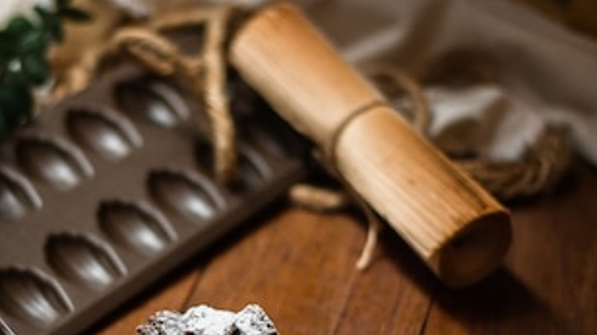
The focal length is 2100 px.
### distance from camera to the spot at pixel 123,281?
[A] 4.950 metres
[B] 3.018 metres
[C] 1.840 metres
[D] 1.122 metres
D

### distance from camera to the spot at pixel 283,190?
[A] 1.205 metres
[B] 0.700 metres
A

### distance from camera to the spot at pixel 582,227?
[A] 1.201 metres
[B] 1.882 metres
A

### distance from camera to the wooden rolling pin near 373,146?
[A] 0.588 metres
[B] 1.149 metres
B

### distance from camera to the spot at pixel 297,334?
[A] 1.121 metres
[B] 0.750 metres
A

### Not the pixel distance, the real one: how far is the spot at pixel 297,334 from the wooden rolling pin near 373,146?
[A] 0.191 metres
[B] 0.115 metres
B

